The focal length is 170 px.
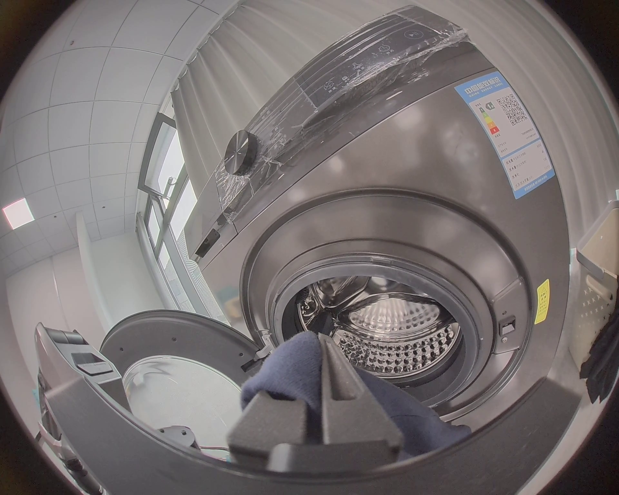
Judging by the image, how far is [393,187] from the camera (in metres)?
0.139

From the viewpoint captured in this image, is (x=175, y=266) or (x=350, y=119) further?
(x=175, y=266)

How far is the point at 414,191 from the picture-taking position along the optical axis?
131mm

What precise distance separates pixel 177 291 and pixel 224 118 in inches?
116.86

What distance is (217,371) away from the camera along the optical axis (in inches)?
9.80

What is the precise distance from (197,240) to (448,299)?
421 mm

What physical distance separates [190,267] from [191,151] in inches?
70.18

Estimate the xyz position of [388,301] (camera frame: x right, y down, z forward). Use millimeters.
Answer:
(248, 170, 486)

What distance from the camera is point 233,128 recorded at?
83.4 cm

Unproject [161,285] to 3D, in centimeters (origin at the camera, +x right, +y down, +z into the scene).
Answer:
(-307.8, 78.8, 268.1)

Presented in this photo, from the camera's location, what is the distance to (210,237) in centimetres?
28.9

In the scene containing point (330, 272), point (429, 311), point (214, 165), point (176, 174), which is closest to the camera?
point (330, 272)

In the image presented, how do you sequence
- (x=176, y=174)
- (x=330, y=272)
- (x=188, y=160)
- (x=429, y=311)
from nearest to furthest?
(x=330, y=272) < (x=429, y=311) < (x=188, y=160) < (x=176, y=174)

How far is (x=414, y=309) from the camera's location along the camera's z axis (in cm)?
45.2

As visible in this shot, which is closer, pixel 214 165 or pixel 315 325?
pixel 315 325

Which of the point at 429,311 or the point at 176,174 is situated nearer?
the point at 429,311

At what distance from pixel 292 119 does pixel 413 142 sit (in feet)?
0.412

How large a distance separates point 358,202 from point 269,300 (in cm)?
21.5

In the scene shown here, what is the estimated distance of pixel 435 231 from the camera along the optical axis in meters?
0.135

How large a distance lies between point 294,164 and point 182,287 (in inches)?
123.61

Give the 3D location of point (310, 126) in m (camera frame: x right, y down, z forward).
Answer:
(0.000, -0.124, 0.147)

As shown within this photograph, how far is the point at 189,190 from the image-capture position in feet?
5.557

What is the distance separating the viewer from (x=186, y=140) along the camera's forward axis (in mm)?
1103
